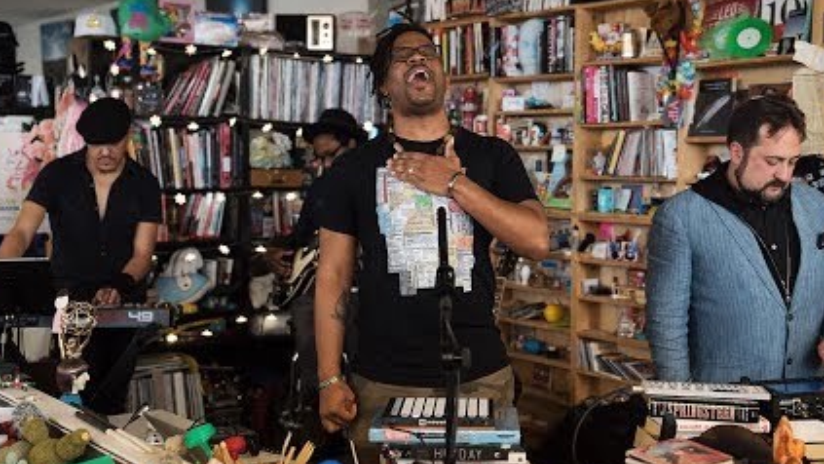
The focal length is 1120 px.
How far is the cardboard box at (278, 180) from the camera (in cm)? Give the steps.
Endpoints: (248, 178), (307, 178)
Actual size ≈ 34.0 cm
Size in the image = 307 - 248 = 59 px
Depth = focal length × actual size / size in the image = 1120 × 34.0 / 59 = 645.4 cm
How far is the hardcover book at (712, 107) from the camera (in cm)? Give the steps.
Endpoints: (720, 77), (707, 137)
Actual size ≈ 31.0 cm
Size in the image = √((720 - 707)² + (137 - 77)²) = 61 px
Depth = focal length × actual size / size in the image = 1120 × 31.0 / 61 = 569.2 cm
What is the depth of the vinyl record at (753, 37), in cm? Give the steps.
Endpoints: (727, 37), (773, 37)
Actual size ≈ 22.4 cm
Size in the image = 773 - 727 = 46 px
Depth = focal length × actual size / size in the image = 1120 × 22.4 / 46 = 545.4 cm
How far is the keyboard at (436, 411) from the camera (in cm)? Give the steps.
Endpoints: (382, 413), (492, 413)
Actual size ≈ 22.7 cm
Size in the image = 492 - 382 = 110 px
Depth = focal length × actual size / size in the image = 1120 × 22.7 / 110 = 231.1 cm
